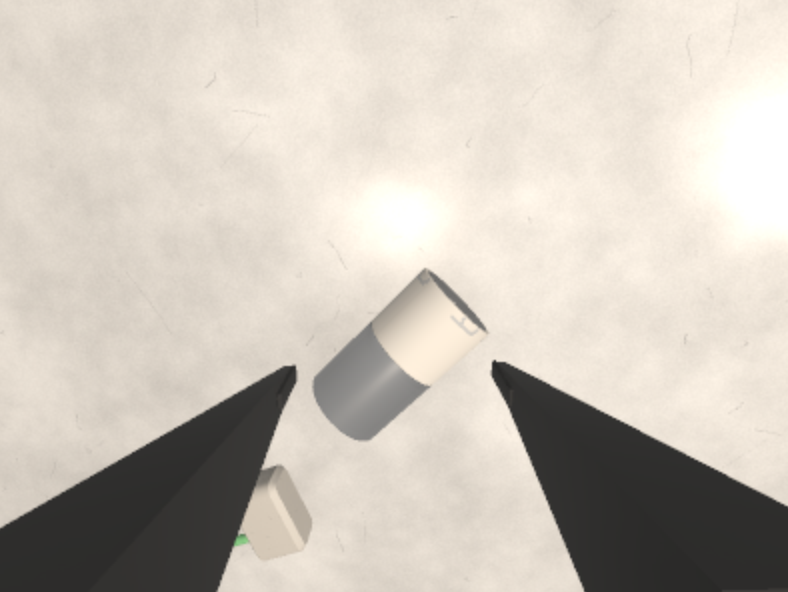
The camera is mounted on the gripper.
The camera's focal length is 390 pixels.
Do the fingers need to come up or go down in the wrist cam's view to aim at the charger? down
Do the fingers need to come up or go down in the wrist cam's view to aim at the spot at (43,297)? up
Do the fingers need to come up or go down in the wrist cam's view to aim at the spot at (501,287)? up
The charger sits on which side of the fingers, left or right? left
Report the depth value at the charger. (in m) 0.169 metres
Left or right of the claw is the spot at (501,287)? right
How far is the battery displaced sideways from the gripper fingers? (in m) right: 0.001 metres
